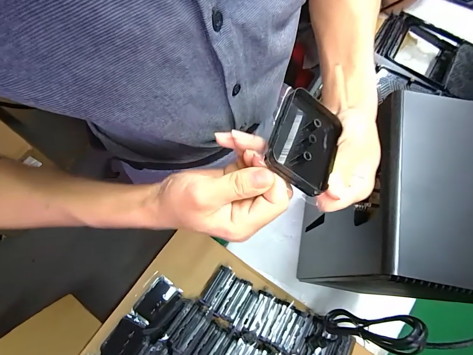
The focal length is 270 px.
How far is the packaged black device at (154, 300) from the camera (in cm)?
52.6
